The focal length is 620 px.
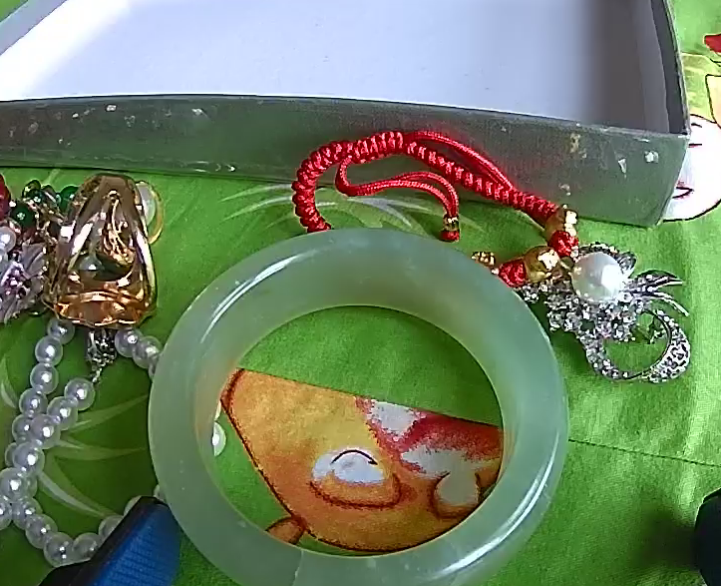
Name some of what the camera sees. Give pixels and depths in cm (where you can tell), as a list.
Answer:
- jade bangle (357, 422)
- empty grey box (275, 142): 16.7 cm

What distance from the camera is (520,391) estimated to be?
0.355ft

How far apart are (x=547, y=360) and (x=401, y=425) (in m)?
0.034

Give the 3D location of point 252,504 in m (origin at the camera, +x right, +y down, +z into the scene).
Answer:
(-0.022, 0.042, 0.117)

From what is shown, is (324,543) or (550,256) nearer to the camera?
(324,543)

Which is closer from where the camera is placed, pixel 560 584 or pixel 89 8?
pixel 560 584

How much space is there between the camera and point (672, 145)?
13.1 centimetres

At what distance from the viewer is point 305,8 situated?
25.4 cm

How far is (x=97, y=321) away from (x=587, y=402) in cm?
11.5

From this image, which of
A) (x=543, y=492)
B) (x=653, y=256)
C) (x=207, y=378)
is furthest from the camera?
(x=653, y=256)

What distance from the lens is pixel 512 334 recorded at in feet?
0.375

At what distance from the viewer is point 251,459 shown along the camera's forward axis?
0.407 ft

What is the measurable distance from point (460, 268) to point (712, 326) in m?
0.065

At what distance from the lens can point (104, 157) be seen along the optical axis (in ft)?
0.634

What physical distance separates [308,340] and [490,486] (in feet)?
0.174

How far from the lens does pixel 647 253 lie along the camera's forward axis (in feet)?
0.482

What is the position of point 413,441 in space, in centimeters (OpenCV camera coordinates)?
(1.0, 3.0, 12.2)

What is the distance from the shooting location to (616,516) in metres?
0.105
